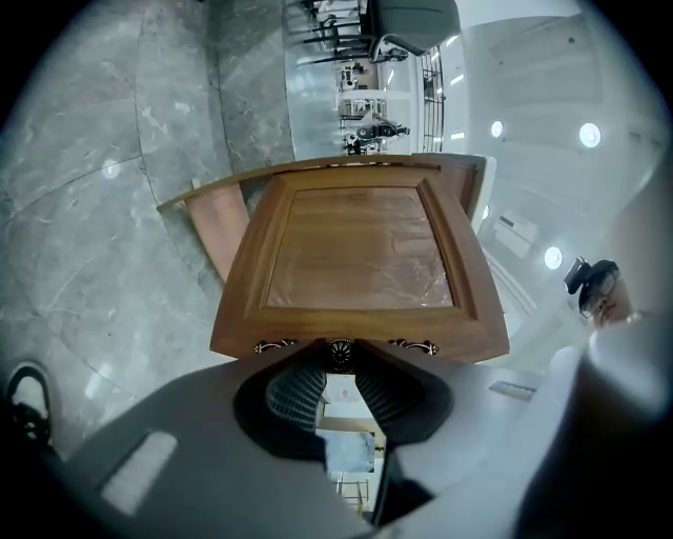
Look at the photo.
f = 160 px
closer to camera (pixel 346,351 vs pixel 244,155): pixel 346,351
farthest of pixel 226,141 and pixel 348,358: pixel 226,141
pixel 284,138 camera range (cm): 53
depth reading for pixel 341,356 (cm): 10
camera depth of pixel 237,154 (cm): 53
pixel 346,351 ↔ pixel 244,155 distance (cm): 81
estimated 3D distance, pixel 348,358 to pixel 226,141 (cm): 86
est. distance pixel 341,356 to pixel 284,138 (cm): 77
